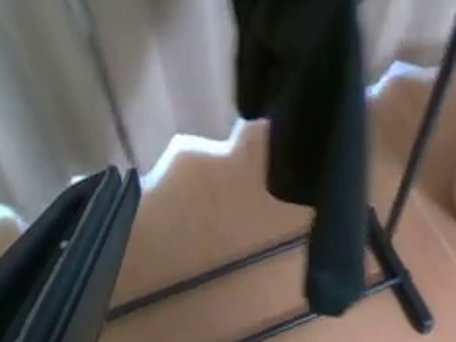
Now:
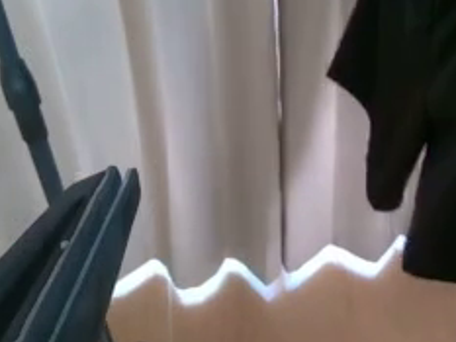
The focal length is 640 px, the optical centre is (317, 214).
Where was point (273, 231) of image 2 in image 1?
[113, 142]
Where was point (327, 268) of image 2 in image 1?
[180, 158]
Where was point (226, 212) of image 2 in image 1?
[56, 134]
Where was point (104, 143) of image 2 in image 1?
out of view
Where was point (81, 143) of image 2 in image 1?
out of view
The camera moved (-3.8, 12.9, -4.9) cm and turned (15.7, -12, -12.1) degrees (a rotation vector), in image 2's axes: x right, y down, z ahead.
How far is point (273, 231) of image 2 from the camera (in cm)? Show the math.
Same point in image 1: (113, 142)
Lens distortion: small
Without the rotation = (113, 142) rotated by (-15.7, 12, 12.1) degrees = (254, 291)
Shift in y = 291 - 231 = 60 px
Pixels from centre = 291 - 214 = 77 px
Depth = (focal length * move down - pixels from centre * move ahead) / shift = (640 * 12.9 - 77 * (-4.9)) / 60 = (8256 - (-377.3)) / 60 = 8633.3 / 60 = 143.9 cm
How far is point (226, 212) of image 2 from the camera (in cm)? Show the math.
Same point in image 1: (56, 134)
Lens distortion: small
Without the rotation = (56, 134) rotated by (-15.7, 12, 12.1) degrees = (206, 273)
Shift in y = 273 - 212 = 61 px
Pixels from centre = 273 - 214 = 59 px
Depth = (focal length * move down - pixels from centre * move ahead) / shift = (640 * 12.9 - 59 * (-4.9)) / 61 = (8256 - (-289.1)) / 61 = 8545.1 / 61 = 140.1 cm
